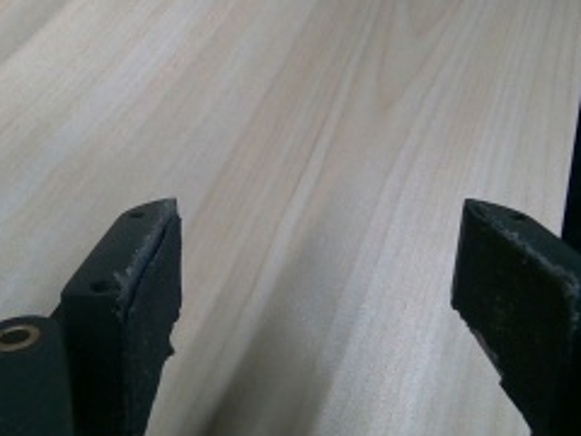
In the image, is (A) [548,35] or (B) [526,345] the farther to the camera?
(A) [548,35]

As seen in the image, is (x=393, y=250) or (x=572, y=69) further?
(x=572, y=69)

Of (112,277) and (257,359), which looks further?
(257,359)

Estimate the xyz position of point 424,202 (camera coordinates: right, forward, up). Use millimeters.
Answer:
(41, 165, 5)

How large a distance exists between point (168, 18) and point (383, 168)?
0.09 metres

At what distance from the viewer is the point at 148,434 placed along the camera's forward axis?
4.70 inches

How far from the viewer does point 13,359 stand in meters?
0.06

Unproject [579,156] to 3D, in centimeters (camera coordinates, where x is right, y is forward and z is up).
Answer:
(15.9, 29.3, 3.4)

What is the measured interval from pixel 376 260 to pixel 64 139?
94mm

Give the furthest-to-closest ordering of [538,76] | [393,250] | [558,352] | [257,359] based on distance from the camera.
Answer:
[538,76] → [393,250] → [257,359] → [558,352]

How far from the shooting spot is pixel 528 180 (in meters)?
0.18

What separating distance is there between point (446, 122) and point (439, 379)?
86 mm

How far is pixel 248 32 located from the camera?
0.577 feet

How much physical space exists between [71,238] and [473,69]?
15.1cm

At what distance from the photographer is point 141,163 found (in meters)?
0.15

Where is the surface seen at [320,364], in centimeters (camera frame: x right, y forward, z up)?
(0.8, 13.6, -3.7)

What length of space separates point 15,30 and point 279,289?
4.36 inches

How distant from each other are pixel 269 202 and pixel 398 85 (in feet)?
0.22

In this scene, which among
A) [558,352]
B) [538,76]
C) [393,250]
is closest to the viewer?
[558,352]

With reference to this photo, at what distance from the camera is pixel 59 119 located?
14.6 centimetres

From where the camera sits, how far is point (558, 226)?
173mm

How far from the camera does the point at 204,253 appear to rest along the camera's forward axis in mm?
140

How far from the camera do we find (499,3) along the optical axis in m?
0.21
